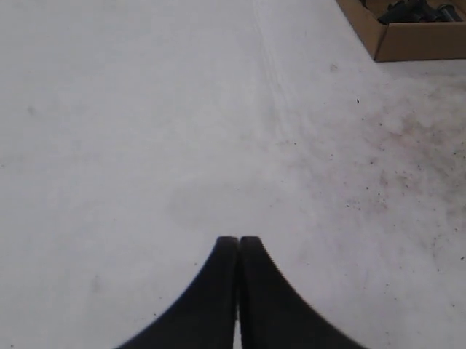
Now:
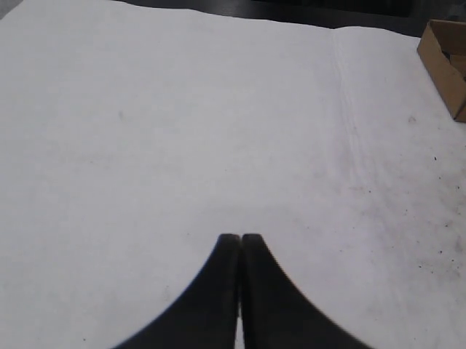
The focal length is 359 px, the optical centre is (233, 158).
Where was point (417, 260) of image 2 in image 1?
[345, 200]
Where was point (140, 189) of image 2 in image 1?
[58, 184]
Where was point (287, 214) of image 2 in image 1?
[216, 180]
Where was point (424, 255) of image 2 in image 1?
[351, 194]
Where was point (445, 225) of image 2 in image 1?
[371, 163]
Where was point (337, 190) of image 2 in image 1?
[264, 148]
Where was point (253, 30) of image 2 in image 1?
out of view
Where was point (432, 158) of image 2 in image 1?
[355, 101]
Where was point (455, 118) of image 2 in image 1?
[375, 58]
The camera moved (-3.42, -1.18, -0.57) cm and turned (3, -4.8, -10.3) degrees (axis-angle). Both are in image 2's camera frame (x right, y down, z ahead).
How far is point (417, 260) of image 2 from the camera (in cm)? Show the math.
Same point in image 1: (345, 200)
Lens distortion: small
Corrected for the turn = (345, 200) rotated by (-3, 4.8, 10.3) degrees = (368, 244)
Parallax in x = 368 - 417 = -49 px
Pixels from centre = 368 - 233 = 135 px
Depth = (focal length * move right - pixels from centre * move ahead) / parallax = (359 * (-3.42) - 135 * (-0.57)) / (-49) = (-1227.78 - (-76.95)) / (-49) = -1150.83 / (-49) = 23.5 cm
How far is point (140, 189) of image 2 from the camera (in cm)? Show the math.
Same point in image 1: (58, 184)
Lens distortion: small
Corrected for the turn = (58, 184) rotated by (-3, 4.8, 10.3) degrees = (90, 174)
Parallax in x = 90 - 140 = -50 px
Pixels from centre = 90 - 233 = -143 px
Depth = (focal length * move right - pixels from centre * move ahead) / parallax = (359 * (-3.42) - (-143) * (-0.57)) / (-50) = (-1227.78 - 81.51) / (-50) = -1309.29 / (-50) = 26.2 cm
